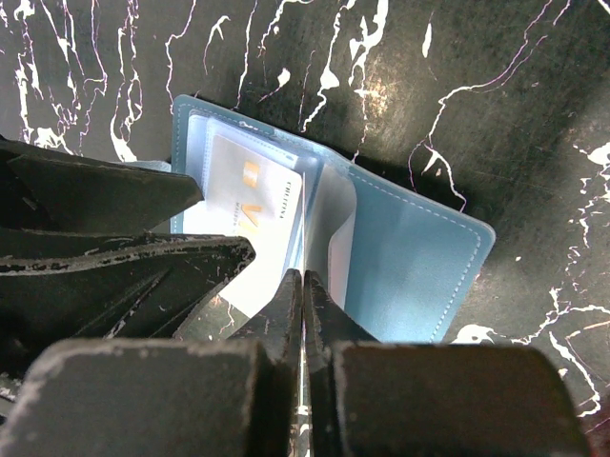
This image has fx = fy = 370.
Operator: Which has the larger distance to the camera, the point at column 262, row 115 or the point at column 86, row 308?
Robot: The point at column 262, row 115.
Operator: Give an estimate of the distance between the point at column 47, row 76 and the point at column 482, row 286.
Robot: Approximately 0.276 meters.
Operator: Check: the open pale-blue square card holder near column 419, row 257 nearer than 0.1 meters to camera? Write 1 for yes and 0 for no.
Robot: 0
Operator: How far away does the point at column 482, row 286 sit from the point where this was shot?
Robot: Approximately 0.150 meters.
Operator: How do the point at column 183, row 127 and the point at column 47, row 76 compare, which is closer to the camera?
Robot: The point at column 183, row 127.
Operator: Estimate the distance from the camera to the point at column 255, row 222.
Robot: Approximately 0.182 meters.
